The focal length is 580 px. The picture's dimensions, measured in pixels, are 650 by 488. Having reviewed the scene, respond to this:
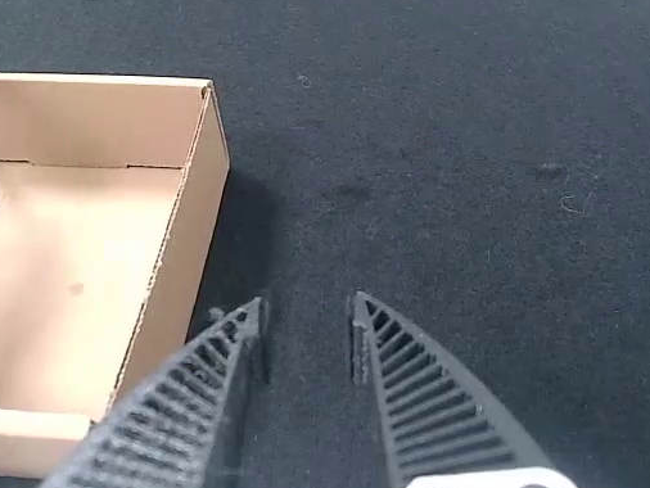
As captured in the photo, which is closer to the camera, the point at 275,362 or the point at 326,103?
the point at 275,362

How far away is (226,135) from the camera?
293mm

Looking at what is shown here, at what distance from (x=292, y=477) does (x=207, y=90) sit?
0.505 feet

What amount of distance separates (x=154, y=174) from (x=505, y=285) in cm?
16.8

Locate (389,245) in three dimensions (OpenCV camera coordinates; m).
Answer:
(0.028, 0.001, 0.247)

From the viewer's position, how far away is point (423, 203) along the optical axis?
260mm

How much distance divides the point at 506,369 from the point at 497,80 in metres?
0.167

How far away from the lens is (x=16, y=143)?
0.274m

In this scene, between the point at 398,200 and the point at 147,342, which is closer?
the point at 147,342

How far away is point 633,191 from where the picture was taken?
257mm

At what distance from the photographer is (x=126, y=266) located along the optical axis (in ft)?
0.809

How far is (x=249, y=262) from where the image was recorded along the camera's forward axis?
0.246 meters

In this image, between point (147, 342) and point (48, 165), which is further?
point (48, 165)

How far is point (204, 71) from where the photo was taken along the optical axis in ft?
1.067

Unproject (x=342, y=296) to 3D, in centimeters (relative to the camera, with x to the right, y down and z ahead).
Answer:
(0.7, 2.1, 23.4)

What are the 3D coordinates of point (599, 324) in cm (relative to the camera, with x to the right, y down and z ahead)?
(10.5, 3.1, 22.0)

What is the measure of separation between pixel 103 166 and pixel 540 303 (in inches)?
8.21

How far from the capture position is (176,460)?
0.094 meters

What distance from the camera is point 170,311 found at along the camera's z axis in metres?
0.206

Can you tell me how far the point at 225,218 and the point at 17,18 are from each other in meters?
0.225

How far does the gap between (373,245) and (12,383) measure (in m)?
0.148
